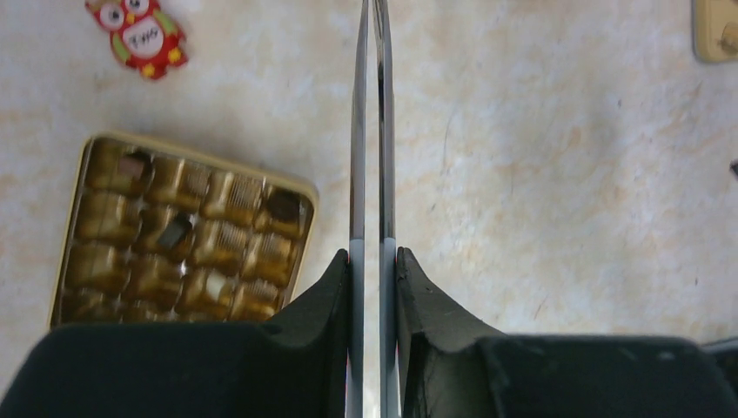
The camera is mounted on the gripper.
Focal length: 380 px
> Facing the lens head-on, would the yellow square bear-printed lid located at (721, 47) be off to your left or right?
Left
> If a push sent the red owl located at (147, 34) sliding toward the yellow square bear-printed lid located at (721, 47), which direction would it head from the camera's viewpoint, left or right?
Right
